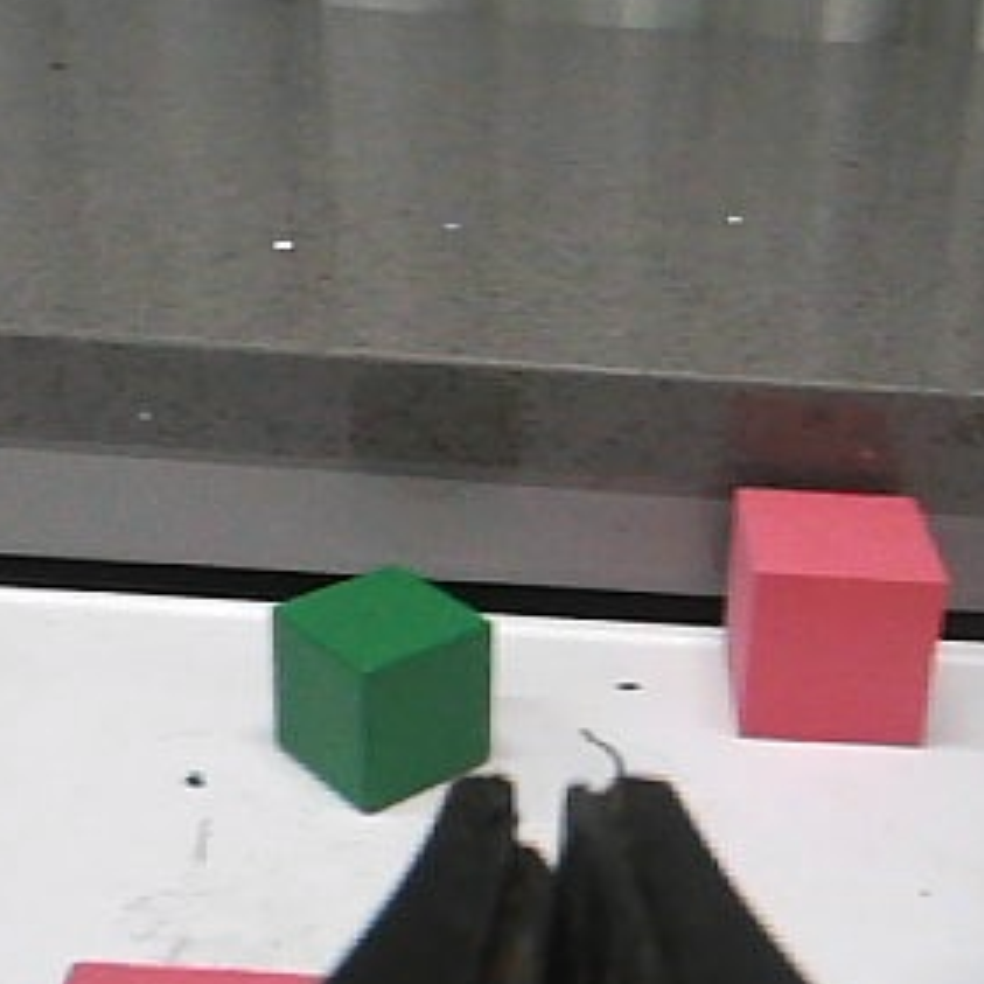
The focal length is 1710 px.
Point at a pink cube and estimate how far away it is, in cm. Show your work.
Pixel: (838, 590)
Edge pixels: (832, 741), (842, 496)
Apparent size = sqrt((842 - 832)^2 + (741 - 496)^2) = 245 px
Real size: about 8.0 cm
Distance = focal length * real size / apparent size = 1710 * 8.0 / 245 = 55.8 cm
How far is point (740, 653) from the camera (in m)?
0.542
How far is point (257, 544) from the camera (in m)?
0.599
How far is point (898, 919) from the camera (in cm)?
46.9
